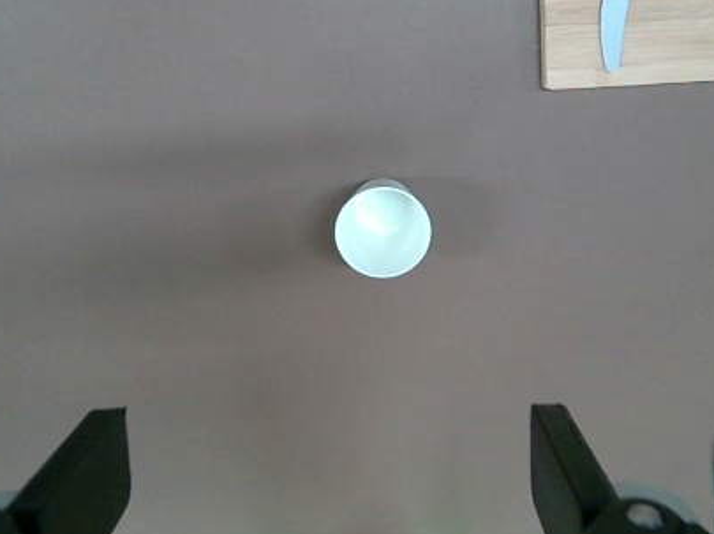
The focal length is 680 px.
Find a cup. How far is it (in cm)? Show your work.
Location: (383, 228)
Edge pixels: (349, 264), (415, 198)
Size in the image = sqrt((415 - 349)^2 + (264 - 198)^2) = 93 px
Physical size: about 7.7 cm
Distance = focal length * physical size / size in the image = 680 * 7.7 / 93 = 56.3 cm
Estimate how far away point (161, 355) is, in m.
0.658
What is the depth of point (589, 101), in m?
0.607
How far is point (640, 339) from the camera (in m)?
0.651
